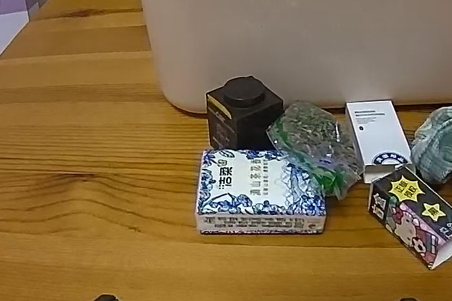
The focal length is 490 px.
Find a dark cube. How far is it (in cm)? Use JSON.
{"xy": [244, 112], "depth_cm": 26.3}
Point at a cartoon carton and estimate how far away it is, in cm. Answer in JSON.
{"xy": [421, 219], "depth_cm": 23.0}
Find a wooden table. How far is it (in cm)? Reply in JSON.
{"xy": [78, 154], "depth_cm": 29.7}
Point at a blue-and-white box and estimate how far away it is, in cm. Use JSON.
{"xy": [259, 200], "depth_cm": 24.0}
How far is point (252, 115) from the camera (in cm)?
26.3
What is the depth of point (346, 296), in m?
0.226
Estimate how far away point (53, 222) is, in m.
0.258
